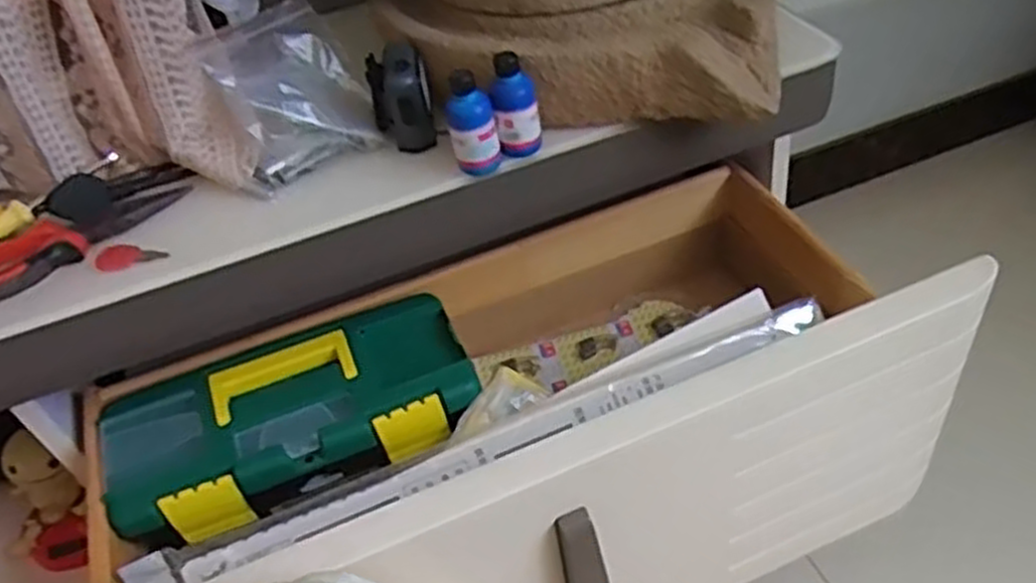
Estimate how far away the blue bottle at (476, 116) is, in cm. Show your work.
Endpoints: (459, 69), (483, 176)
Real size ≈ 6.8 cm
Apparent size = sqrt((483 - 459)^2 + (176 - 69)^2) = 110 px
Focal length ≈ 810 px
Distance = focal length * real size / apparent size = 810 * 6.8 / 110 = 50.1 cm
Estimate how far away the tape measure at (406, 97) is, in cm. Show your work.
Endpoints: (389, 42), (413, 153)
Real size ≈ 7.4 cm
Apparent size = sqrt((413 - 389)^2 + (153 - 42)^2) = 114 px
Distance = focal length * real size / apparent size = 810 * 7.4 / 114 = 52.6 cm
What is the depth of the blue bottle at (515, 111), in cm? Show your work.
Endpoints: (503, 51), (526, 157)
Real size ≈ 6.8 cm
Apparent size = sqrt((526 - 503)^2 + (157 - 51)^2) = 108 px
Distance = focal length * real size / apparent size = 810 * 6.8 / 108 = 51.0 cm
